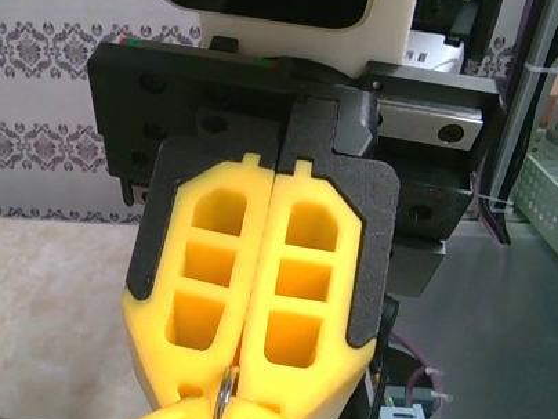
[request] Tell me how far into the scene the spot at pixel (x=196, y=134) sits, measured from the camera. Reply in plain English.
[reply] 5.5 inches from the camera.
[request] Check whether the spot at pixel (x=391, y=33) lies at a greater depth than the spot at pixel (x=276, y=380). (yes/no)
[reply] Yes
[request] does the spot at pixel (x=235, y=184) sit closer to the lens than the spot at pixel (x=492, y=118) does
(yes/no)
[reply] Yes
[request] For this image, determine the depth of the spot at pixel (x=265, y=155). Reply in plain English.
[reply] Roughly 4.8 inches.
